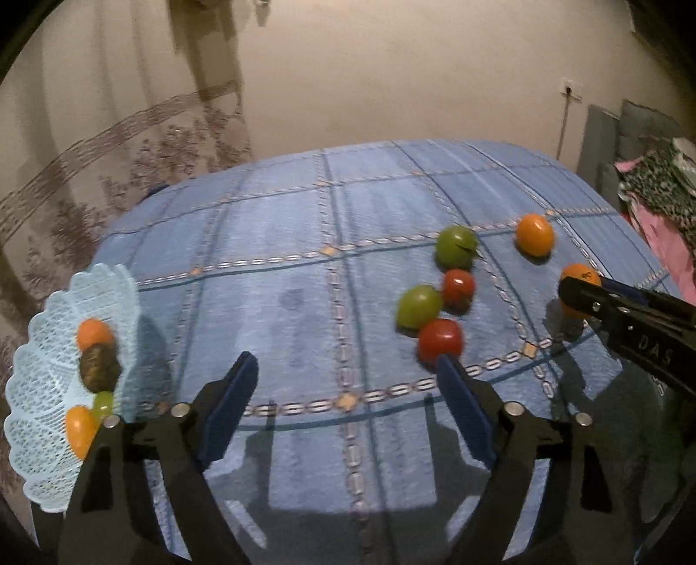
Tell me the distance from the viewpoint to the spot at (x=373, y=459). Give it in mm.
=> approx. 117 mm
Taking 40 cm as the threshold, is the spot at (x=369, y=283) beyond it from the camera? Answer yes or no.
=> no
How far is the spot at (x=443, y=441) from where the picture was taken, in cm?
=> approx. 11.8 cm
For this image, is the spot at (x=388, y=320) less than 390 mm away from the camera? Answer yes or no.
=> yes
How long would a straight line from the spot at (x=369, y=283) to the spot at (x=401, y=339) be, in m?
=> approx. 0.053 m
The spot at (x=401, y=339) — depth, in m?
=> approx. 0.165 m
